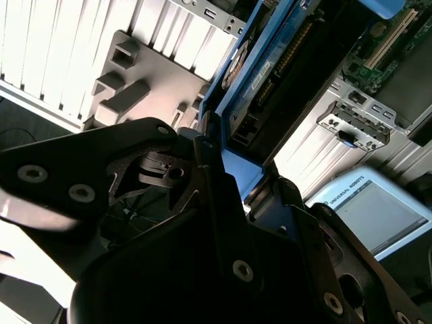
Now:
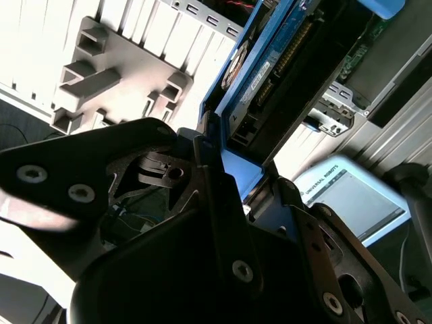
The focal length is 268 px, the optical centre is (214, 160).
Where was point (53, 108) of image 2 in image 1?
[80, 119]
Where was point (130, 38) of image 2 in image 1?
[161, 51]
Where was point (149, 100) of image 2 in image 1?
[179, 113]
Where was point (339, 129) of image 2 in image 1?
[374, 145]
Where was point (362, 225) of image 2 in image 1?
[385, 234]
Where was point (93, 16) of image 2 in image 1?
[125, 30]
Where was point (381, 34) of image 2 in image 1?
[413, 50]
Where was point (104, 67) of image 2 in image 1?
[133, 80]
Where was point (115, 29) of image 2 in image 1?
[146, 42]
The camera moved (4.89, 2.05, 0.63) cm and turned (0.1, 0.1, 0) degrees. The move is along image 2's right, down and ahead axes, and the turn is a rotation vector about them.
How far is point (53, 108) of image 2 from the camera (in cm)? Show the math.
In image 1: (80, 119)
Lens distortion: small
Corrected for the turn = (80, 119) rotated by (-0.1, -0.1, 0) degrees = (79, 119)
Disparity in x = 79 − 53 = 26 px
Pixels from centre = 79 − 214 = -135 px
Depth = (focal length × move right − pixels from centre × move ahead) / disparity = (268 × 4.89 − (-135) × 0.63) / 26 = (1310.52 − (-85.05)) / 26 = 1395.57 / 26 = 53.7 cm
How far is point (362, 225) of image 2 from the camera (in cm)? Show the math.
In image 1: (385, 234)
Lens distortion: small
Corrected for the turn = (385, 234) rotated by (-0.1, -0.1, 0) degrees = (384, 234)
Disparity in x = 384 − 362 = 22 px
Pixels from centre = 384 − 214 = 170 px
Depth = (focal length × move right − pixels from centre × move ahead) / disparity = (268 × 4.89 − 170 × 0.63) / 22 = (1310.52 − 107.1) / 22 = 1203.42 / 22 = 54.7 cm
